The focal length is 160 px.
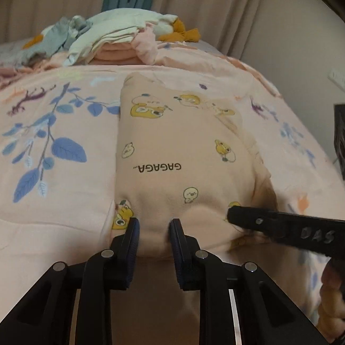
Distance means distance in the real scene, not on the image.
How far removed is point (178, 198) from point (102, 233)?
62 millimetres

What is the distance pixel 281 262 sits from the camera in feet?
0.42

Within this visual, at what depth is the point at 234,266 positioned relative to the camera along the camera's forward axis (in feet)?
0.23

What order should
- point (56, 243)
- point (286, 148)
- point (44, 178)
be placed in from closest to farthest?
1. point (56, 243)
2. point (44, 178)
3. point (286, 148)

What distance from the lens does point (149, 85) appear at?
18.7cm

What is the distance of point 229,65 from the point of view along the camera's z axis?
553 millimetres

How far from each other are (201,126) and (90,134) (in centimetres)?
12.9

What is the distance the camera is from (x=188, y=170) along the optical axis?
0.13 meters

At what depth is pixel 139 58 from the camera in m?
0.38

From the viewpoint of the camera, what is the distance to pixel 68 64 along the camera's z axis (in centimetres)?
32.1

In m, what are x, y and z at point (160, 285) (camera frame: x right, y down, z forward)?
(-0.007, 0.079, 0.095)

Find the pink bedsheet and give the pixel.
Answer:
(24,226)

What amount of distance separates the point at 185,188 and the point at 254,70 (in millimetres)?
773

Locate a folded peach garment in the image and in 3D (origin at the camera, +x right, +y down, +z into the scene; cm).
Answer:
(178,159), at (0.5, -1.1, 13.4)

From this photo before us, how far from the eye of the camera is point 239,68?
1.929 ft

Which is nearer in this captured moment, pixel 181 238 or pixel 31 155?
pixel 181 238

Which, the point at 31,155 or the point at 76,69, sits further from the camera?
the point at 76,69

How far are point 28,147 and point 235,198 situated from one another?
0.772 ft

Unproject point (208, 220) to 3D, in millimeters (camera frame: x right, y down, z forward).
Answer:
(29, 37, 124)
